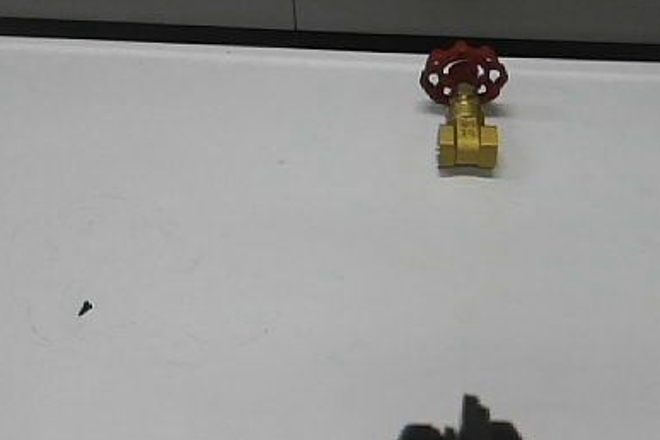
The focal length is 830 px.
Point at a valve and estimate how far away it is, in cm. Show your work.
Position in the image: (463, 77)
Endpoints: (460, 165), (465, 42)
Size in the image = sqrt((465 - 460)**2 + (165 - 42)**2) = 123 px
Physical size ~ 7.4 cm
Distance = focal length * physical size / size in the image = 830 * 7.4 / 123 = 49.9 cm
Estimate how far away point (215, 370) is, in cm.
38.1
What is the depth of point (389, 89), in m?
0.540
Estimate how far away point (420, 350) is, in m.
0.396
